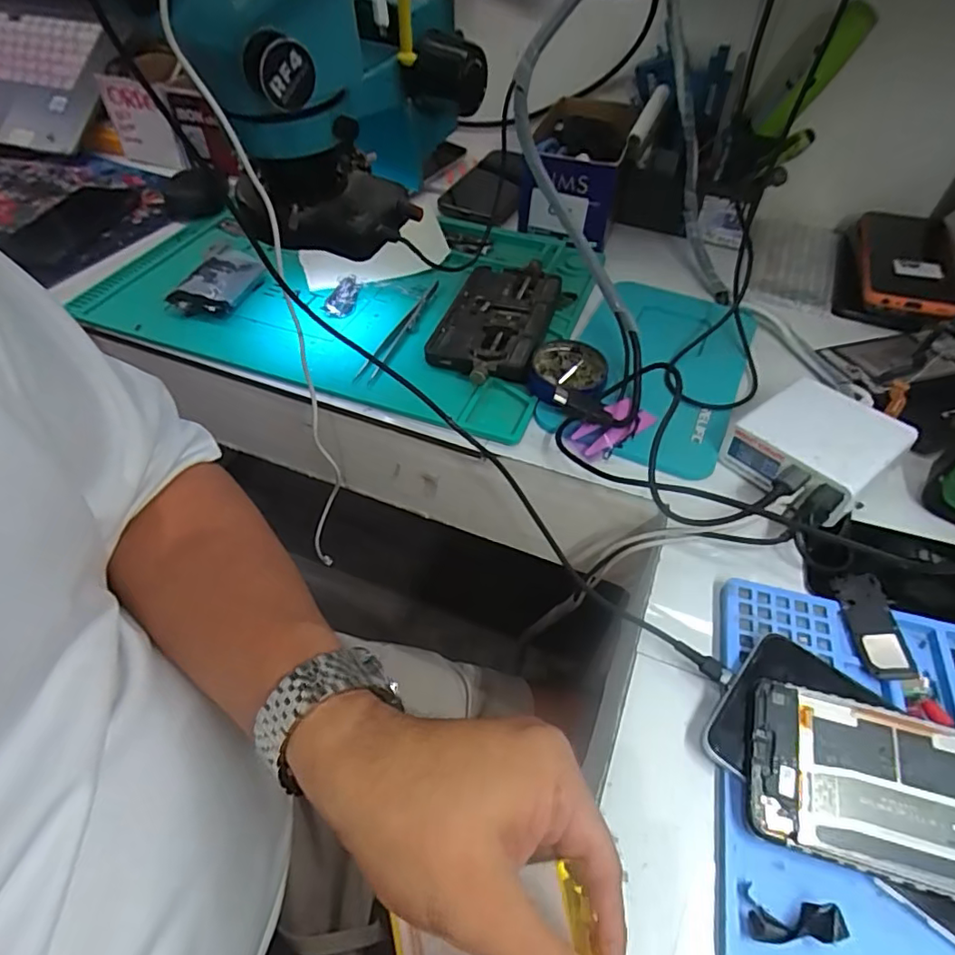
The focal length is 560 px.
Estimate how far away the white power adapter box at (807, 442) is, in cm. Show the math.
Opposite edges: (721, 459), (916, 433)
Actual span ≈ 13.8 cm
Span in the image = √((916 - 721)² + (459 - 433)²) = 197 px
Distance from the camera = focal length · actual span / span in the image = 560 · 13.8 / 197 = 39.2 cm
